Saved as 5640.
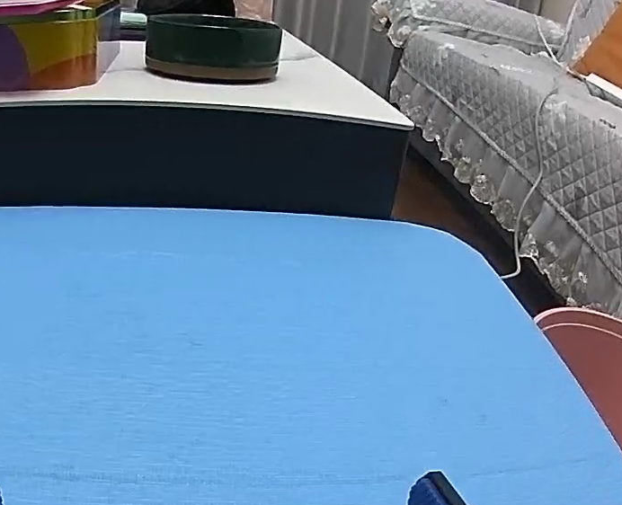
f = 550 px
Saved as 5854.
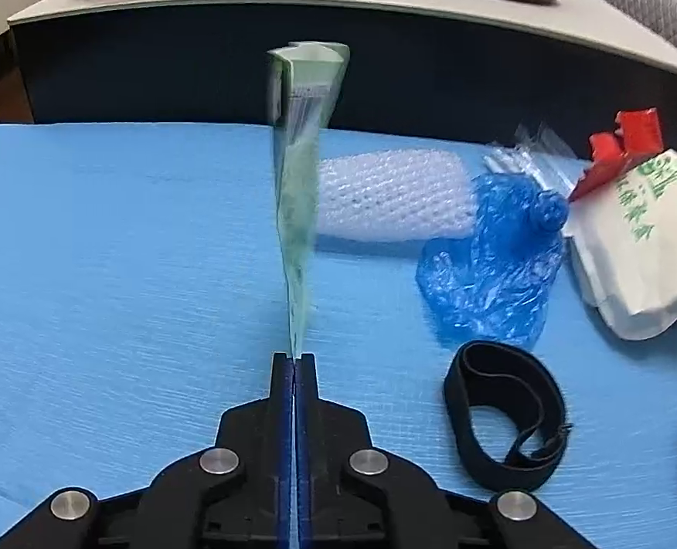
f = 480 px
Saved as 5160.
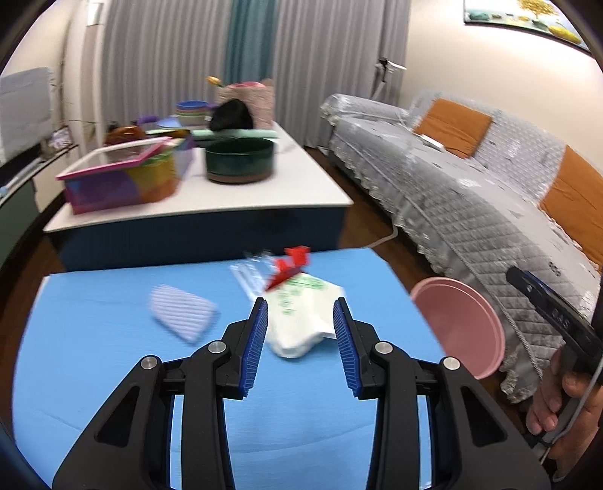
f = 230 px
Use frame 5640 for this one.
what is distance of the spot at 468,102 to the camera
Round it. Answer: Around 138cm.
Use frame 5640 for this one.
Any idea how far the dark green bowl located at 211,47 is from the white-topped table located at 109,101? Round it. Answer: I'd say 13cm.
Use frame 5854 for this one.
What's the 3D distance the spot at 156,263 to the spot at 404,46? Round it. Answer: About 22cm apart.
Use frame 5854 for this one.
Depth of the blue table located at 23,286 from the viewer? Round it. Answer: It's 22cm away.
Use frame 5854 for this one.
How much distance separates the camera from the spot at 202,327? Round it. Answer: 21cm from the camera.
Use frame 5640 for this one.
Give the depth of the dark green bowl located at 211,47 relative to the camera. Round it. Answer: 51cm, roughly.
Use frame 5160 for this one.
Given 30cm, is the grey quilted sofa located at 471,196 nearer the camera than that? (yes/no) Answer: No
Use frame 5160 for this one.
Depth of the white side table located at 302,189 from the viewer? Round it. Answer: Looks like 40cm.
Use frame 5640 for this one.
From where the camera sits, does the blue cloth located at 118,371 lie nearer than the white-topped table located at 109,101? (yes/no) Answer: Yes
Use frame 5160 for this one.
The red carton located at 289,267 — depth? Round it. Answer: About 30cm from the camera.
